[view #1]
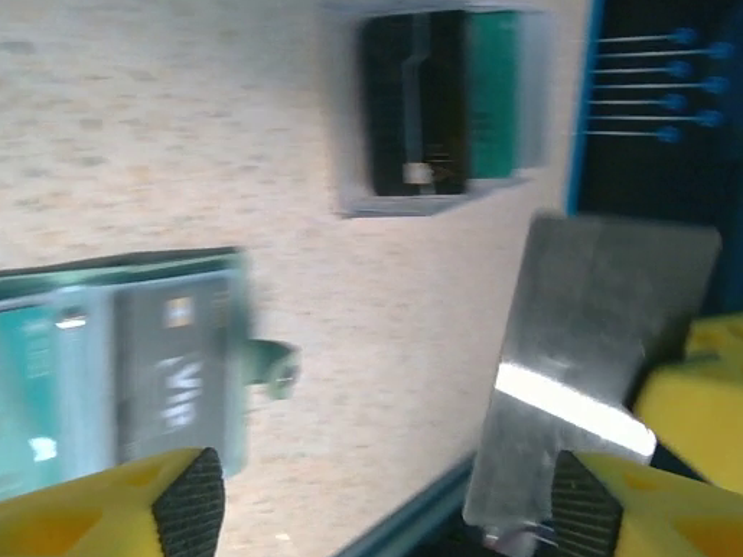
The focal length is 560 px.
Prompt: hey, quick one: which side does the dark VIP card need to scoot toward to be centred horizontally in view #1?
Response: Right.

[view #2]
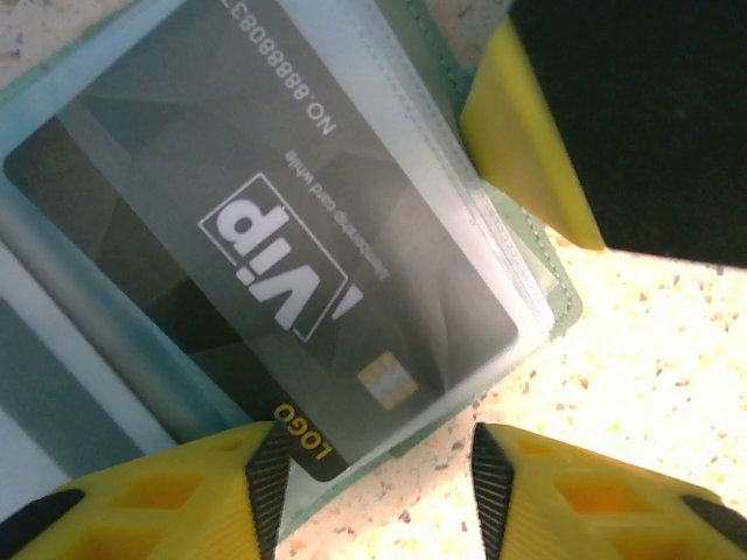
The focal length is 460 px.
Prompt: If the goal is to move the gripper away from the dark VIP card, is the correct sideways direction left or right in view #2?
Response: Right.

